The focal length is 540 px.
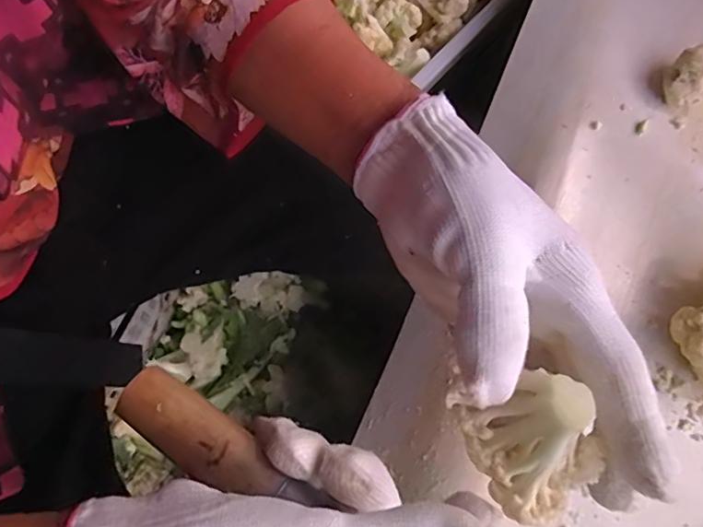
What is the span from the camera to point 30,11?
244mm

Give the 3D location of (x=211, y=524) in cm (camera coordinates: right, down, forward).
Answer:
(-4.6, 8.5, 18.1)

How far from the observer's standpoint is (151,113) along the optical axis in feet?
1.175

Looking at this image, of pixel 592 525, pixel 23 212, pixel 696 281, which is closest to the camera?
pixel 23 212

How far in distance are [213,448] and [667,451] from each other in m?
0.169

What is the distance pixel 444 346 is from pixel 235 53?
0.280 meters

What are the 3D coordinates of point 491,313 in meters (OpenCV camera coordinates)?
(0.051, 0.018, 0.203)

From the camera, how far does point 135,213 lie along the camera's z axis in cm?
37.5

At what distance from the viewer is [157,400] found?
0.223 metres

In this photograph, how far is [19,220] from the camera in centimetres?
32.4

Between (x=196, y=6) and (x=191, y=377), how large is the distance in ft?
1.429

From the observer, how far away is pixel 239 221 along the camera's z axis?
401 mm

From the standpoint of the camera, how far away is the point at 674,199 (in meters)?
0.482

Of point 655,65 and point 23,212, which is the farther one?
point 655,65

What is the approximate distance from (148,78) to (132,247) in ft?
0.382

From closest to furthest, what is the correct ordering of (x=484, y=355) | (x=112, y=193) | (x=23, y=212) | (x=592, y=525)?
(x=484, y=355) < (x=23, y=212) < (x=112, y=193) < (x=592, y=525)

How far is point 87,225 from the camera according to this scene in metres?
0.367

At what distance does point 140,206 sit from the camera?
37.5cm

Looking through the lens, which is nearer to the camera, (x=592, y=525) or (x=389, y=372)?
(x=592, y=525)

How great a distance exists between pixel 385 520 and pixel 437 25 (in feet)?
1.837

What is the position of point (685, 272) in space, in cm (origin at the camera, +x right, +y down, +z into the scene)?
(28.4, 0.6, 47.6)

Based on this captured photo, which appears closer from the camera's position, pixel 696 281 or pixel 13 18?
pixel 13 18

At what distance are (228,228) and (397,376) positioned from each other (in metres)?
0.189
